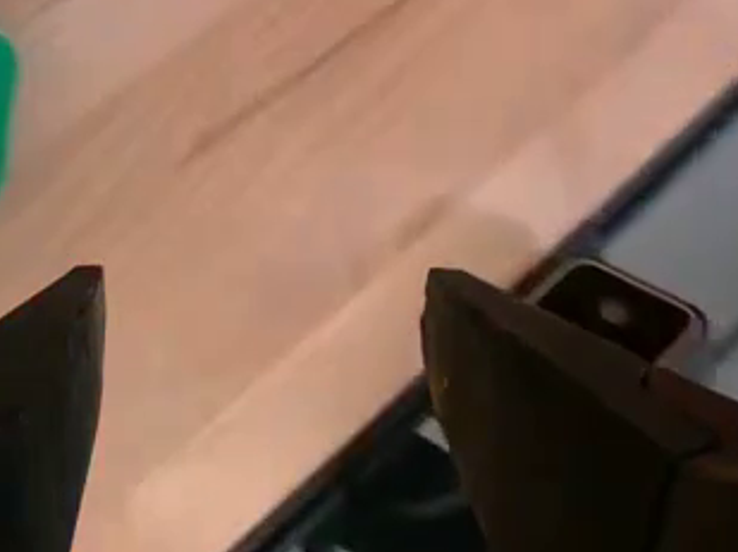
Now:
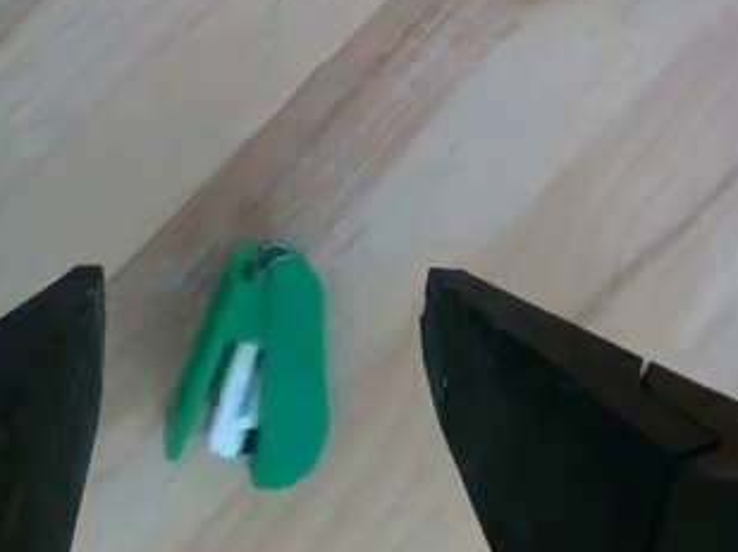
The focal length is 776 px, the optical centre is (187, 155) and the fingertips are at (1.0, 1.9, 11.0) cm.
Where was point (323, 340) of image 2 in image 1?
[11, 105]
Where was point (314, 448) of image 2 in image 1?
out of view
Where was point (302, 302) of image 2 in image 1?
out of view
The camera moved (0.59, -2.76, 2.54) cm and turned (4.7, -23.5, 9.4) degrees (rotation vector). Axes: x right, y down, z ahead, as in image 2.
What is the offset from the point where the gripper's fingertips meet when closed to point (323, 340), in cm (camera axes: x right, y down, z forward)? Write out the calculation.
Match in image 1: (11, 105)
Lens distortion: small
With the camera's turn undone = (11, 105) rotated by (-4.7, 23.5, -9.4) degrees = (332, 172)
Parallax in y = 172 - 340 = -168 px
Pixels from centre = 172 - 155 = 17 px
Depth = (focal length * move down - pixels from centre * move ahead) / parallax = (776 * (-2.76) - 17 * 2.54) / (-168) = (-2141.76 - 43.18) / (-168) = -2184.94 / (-168) = 13.0 cm
Right of the camera = (x - centre x) * depth / focal length = (323 - 187) * 13.0 / 776 = 2.3 cm
Down from the camera = (y - centre y) * depth / focal length = (340 - 155) * 13.0 / 776 = 3.1 cm
From the fingertips = (right, down, depth) - fingertips = (2.3, 3.1, 13.0) - (1.0, 1.9, 11.0) = (1.3, 1.2, 2.0) cm
Is that point where the fingertips would close? no
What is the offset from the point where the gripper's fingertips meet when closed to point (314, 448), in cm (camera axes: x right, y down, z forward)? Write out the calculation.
Match in image 1: out of view, so can't triangulate
Estimated depth: about 13.4 cm
Right of the camera = (x - centre x) * depth / focal length = (314 - 187) * 13.4 / 776 = 2.2 cm
Down from the camera = (y - centre y) * depth / focal length = (448 - 155) * 13.4 / 776 = 5.1 cm
From the fingertips = (right, down, depth) - fingertips = (2.2, 5.1, 13.4) - (1.0, 1.9, 11.0) = (1.2, 3.2, 2.4) cm
Is that point where the fingertips would close? no
